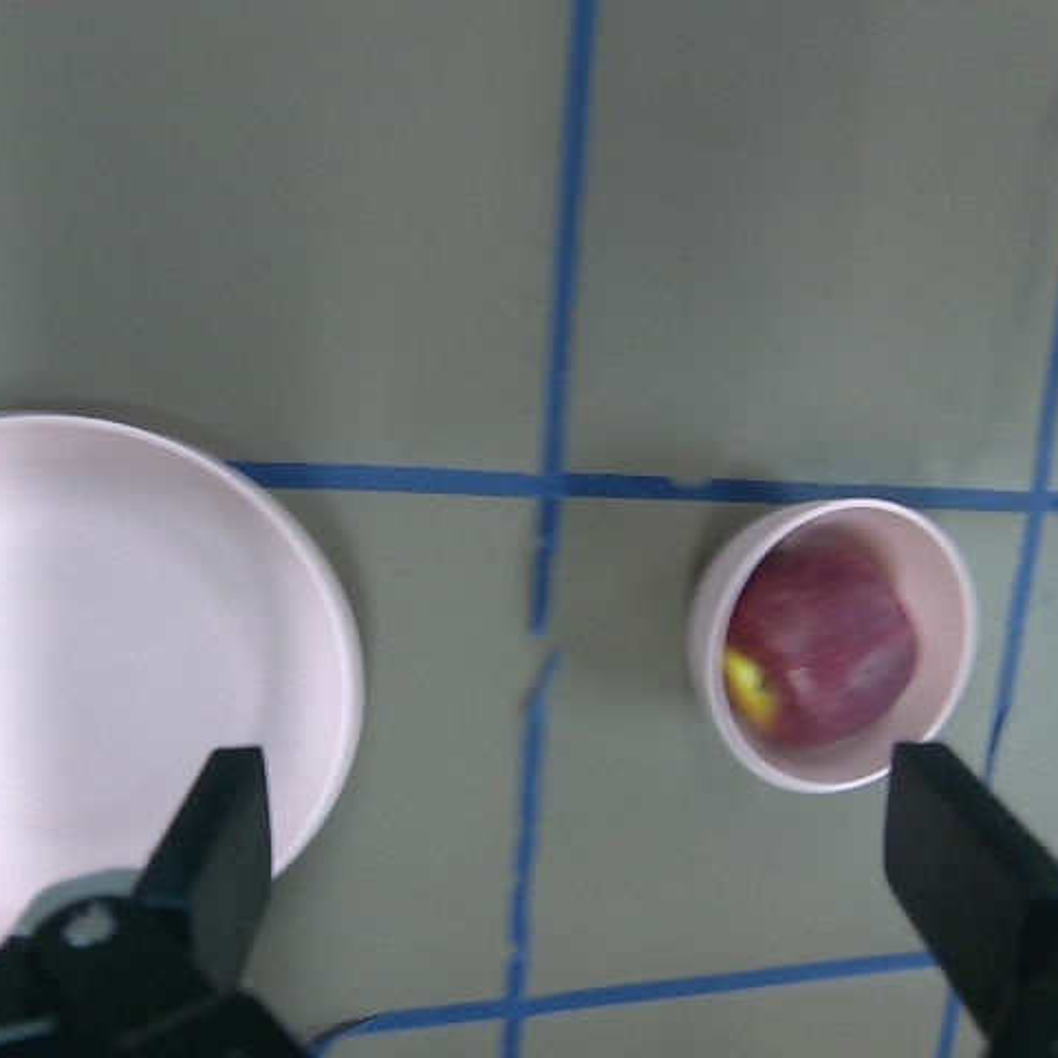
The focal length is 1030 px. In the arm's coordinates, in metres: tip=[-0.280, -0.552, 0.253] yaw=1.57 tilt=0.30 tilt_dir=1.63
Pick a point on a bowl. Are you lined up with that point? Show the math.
Bowl: pixel (920, 563)
Going straight down, the gripper lands at: (356, 513)
Offset right in the picture ~ 0.226 m
Offset up in the picture ~ -0.031 m
Picture right, in the arm's axes = (cos(yaw), sin(yaw)) = (cos(1.57), sin(1.57)) = (0.001, 1.000)
Picture up, in the arm's axes = (-sin(yaw), cos(yaw)) = (-1.000, 0.001)
Move = offset right * picture right + offset up * picture up = 0.226 * (0.001, 1.000) + (-0.031) * (-1.000, 0.001) = (0.031, 0.226) m
Goal = tip + move = (-0.280, -0.552) + (0.031, 0.226) = (-0.249, -0.326) m
Distance to move = sqrt(0.031**2 + 0.226**2) = 0.228 m
Lined up (within 0.02 m)? 0.228 >= 0.02, so no
